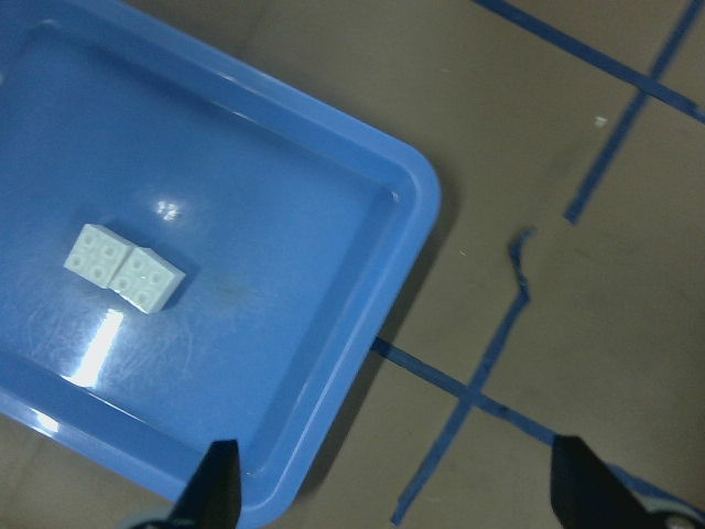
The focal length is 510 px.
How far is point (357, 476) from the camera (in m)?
0.36
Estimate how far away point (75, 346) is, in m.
0.36
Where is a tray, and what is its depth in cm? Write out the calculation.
Position in the image: (292, 212)
Endpoints: (53, 438), (241, 62)
Span in the image = sqrt((241 - 53)**2 + (438 - 62)**2) = 420 px
Actual span ~ 27.3 cm
Distance = focal length * actual span / span in the image = 510 * 27.3 / 420 = 33.1 cm
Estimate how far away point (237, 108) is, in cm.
34.8
